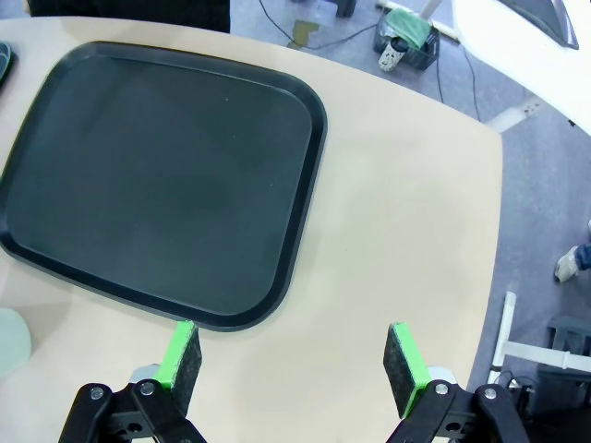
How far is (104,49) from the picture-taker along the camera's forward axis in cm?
31.0

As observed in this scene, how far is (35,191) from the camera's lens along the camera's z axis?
285mm

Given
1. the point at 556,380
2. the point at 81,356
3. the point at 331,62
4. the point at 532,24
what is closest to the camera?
the point at 81,356

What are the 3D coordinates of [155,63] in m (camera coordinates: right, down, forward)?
(-0.160, -0.188, 0.323)

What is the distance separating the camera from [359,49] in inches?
53.08

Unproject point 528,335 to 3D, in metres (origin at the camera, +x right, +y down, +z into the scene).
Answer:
(1.124, 0.516, 1.285)

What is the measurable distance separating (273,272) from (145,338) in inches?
5.64

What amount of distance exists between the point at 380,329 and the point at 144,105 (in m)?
0.34

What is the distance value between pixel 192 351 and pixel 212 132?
0.840 feet

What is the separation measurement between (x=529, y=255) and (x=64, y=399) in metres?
1.74

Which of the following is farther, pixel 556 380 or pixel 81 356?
pixel 556 380

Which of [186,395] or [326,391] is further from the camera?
[326,391]

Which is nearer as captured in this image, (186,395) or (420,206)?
(186,395)

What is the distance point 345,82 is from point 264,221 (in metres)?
0.19

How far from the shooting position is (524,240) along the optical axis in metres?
1.34

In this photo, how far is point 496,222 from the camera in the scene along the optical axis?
0.36 meters

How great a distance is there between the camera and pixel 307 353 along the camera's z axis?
1.025 feet

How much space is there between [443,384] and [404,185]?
288 mm

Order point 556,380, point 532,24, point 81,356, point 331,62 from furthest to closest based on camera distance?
point 556,380, point 532,24, point 331,62, point 81,356

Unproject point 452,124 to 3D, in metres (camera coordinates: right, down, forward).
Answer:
(0.194, -0.131, 0.371)

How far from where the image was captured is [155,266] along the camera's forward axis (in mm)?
297

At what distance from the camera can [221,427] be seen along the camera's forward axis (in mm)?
289

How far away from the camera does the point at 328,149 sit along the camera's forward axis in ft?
1.12
